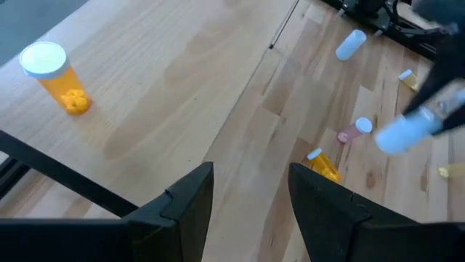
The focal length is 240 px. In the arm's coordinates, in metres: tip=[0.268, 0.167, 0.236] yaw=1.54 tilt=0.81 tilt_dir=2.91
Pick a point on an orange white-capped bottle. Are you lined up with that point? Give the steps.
Orange white-capped bottle: pixel (44, 61)
Going straight down, the gripper lands at: (205, 221)
Error right in the image ~ -0.128 m
Error up in the image ~ 0.077 m
Image right, in the arm's axes = (cos(yaw), sin(yaw)) = (cos(1.54), sin(1.54)) = (0.031, 1.000)
Image up, in the arm's axes = (-sin(yaw), cos(yaw)) = (-1.000, 0.031)
Move = error right * image right + error up * image up = -0.128 * (0.031, 1.000) + 0.077 * (-1.000, 0.031) = (-0.081, -0.126) m
New position = tip + move = (0.268, 0.167) + (-0.081, -0.126) = (0.187, 0.041) m
Length of the move = sqrt((-0.081)**2 + (-0.126)**2) = 0.150 m
Lined up (within 0.02 m)? 0.150 >= 0.02, so no
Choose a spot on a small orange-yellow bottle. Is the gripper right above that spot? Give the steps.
Small orange-yellow bottle: pixel (317, 162)
Going straight down, the gripper lands at: (205, 221)
Error right in the image ~ 0.182 m
Error up in the image ~ 0.097 m
Image right, in the arm's axes = (cos(yaw), sin(yaw)) = (cos(1.54), sin(1.54)) = (0.031, 1.000)
Image up, in the arm's axes = (-sin(yaw), cos(yaw)) = (-1.000, 0.031)
Move = error right * image right + error up * image up = 0.182 * (0.031, 1.000) + 0.097 * (-1.000, 0.031) = (-0.091, 0.185) m
New position = tip + move = (0.268, 0.167) + (-0.091, 0.185) = (0.177, 0.352) m
Length of the move = sqrt((-0.091)**2 + 0.185**2) = 0.206 m
Lined up (within 0.02 m)? 0.206 >= 0.02, so no
